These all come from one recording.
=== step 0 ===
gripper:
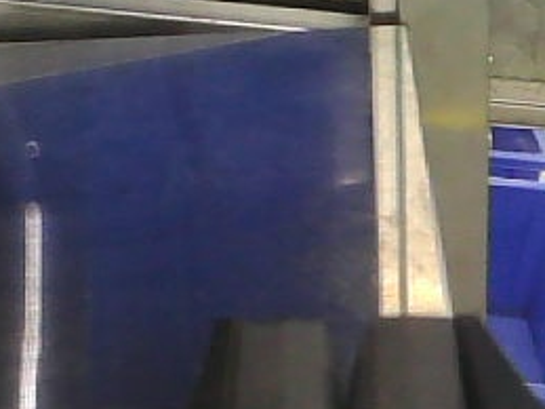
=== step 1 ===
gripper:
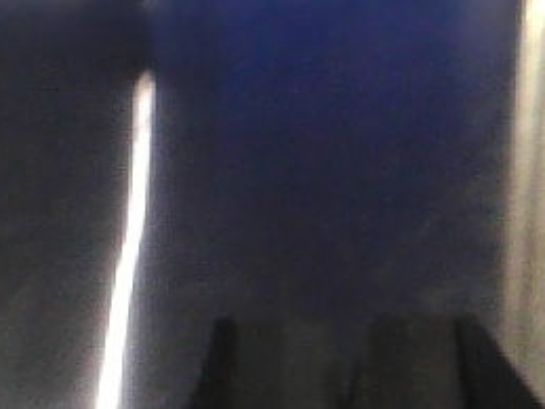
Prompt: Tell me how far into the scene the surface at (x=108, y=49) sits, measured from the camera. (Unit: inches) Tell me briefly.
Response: Roughly 16.2 in.

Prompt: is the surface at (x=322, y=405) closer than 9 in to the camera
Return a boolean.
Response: True

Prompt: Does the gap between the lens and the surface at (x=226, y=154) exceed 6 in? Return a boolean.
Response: True

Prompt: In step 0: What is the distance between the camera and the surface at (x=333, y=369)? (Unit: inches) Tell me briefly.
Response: Close to 4.1 in.

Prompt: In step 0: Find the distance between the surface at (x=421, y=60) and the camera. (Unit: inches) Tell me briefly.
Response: Close to 22.0 in.

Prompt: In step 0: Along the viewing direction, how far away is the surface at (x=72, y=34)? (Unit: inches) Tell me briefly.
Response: 23.0 in from the camera.

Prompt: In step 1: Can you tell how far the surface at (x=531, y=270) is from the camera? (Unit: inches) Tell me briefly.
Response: Close to 12.8 in.

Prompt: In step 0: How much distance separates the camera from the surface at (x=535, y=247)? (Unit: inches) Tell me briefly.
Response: Close to 50.7 in.

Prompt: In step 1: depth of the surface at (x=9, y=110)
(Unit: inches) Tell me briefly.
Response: About 15.3 in from the camera.

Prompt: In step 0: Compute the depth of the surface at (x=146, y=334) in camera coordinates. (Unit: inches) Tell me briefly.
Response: Somewhere near 13.0 in.

